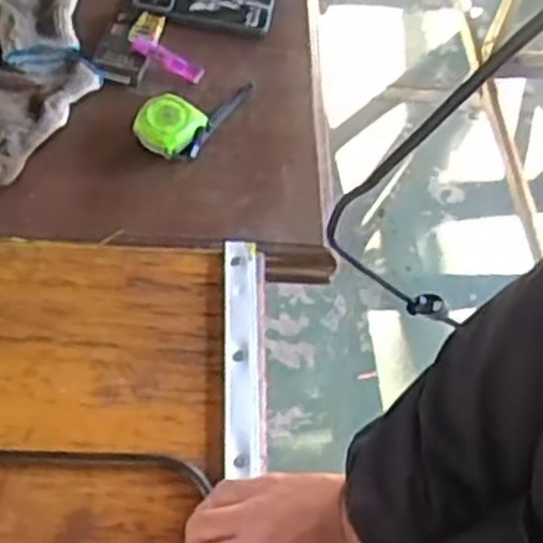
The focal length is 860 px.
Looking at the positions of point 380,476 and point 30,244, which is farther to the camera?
point 30,244

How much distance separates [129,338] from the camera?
737mm

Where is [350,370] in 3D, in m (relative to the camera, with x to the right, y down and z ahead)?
(0.142, 0.179, 1.578)

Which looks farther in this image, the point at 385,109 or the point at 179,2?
the point at 385,109

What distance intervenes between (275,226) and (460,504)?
14.70 inches

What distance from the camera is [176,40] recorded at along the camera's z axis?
904 millimetres

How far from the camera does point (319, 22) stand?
2.159 meters

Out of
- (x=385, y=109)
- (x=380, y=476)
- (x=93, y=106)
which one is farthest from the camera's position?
(x=385, y=109)

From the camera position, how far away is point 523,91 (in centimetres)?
187.9

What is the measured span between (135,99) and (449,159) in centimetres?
109.3

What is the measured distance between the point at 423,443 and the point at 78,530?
0.289m

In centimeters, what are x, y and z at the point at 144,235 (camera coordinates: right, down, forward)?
(-11.7, -3.3, 79.6)

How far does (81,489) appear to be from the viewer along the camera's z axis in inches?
26.38

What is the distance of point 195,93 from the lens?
34.67 inches

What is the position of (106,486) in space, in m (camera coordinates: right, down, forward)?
(-0.128, 0.166, 0.674)

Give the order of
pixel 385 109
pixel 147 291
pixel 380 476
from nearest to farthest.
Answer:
pixel 380 476 → pixel 147 291 → pixel 385 109

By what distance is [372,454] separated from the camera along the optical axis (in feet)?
1.839

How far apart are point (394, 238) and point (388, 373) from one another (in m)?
0.285

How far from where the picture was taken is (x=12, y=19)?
0.857 meters

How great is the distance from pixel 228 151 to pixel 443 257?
97.1cm

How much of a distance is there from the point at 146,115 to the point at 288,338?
825mm

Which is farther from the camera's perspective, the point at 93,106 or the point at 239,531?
the point at 93,106

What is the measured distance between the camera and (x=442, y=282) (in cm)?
170.3
